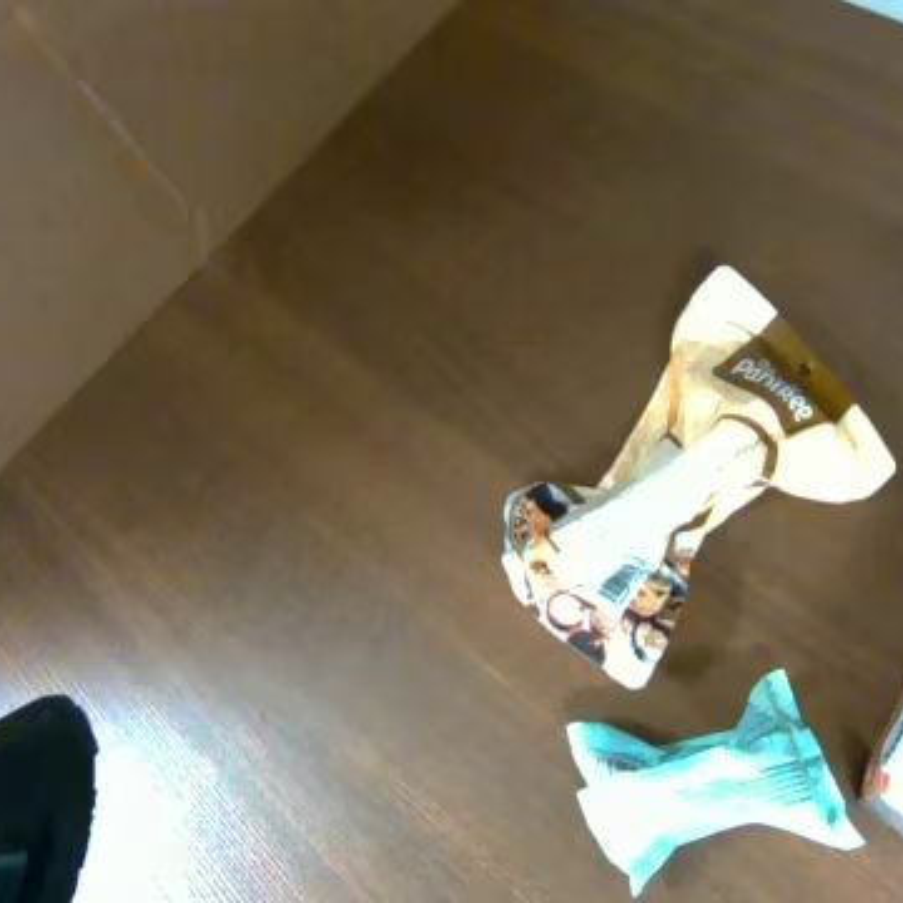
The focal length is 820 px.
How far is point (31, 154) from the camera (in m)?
0.458
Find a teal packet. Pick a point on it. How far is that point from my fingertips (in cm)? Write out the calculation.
Where the fingertips would meet: at (543, 742), depth ≈ 9.5 cm
Teal packet: at (746, 776), depth ≈ 36.2 cm
Forward = object depth − fingertip depth = 36.2 − 9.5 = 26.7 cm
Right of the fingertips ≈ 8.8 cm
Down from the fingertips ≈ 11.0 cm
Total distance = √(forward² + right² + down²) = √(26.7² + 8.8² + 11.0²) = 30.2 cm
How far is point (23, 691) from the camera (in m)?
0.487
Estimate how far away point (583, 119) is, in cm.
58.8
